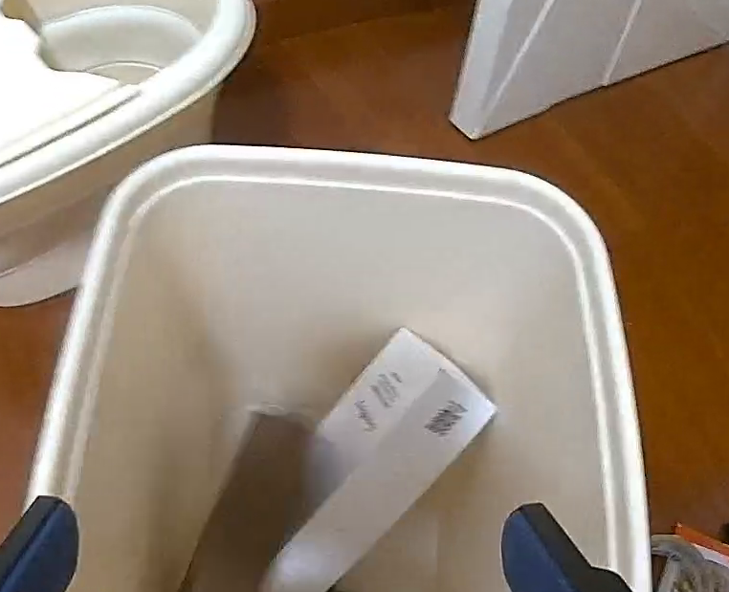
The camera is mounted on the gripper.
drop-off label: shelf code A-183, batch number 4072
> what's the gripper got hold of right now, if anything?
nothing, it looks empty
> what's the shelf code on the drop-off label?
the shelf code is A-183.
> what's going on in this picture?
an open gripper is above a cream bin with a white printed box and a brown piece inside, on a brown wood-look floor with another cream container nearby.
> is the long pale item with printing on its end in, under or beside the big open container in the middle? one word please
in
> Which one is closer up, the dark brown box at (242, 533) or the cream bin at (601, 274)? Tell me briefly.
The cream bin is nearer the lens.
